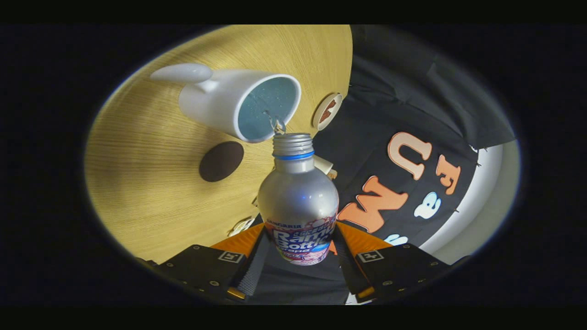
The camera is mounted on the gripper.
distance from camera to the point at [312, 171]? Somewhere near 10.6cm.
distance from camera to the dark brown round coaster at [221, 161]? Somewhere near 26.1cm.
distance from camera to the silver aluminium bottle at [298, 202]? Somewhere near 9.5cm.
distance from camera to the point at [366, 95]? Somewhere near 78.1cm.
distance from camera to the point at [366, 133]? Somewhere near 74.8cm.
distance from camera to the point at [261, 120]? Somewhere near 15.9cm.
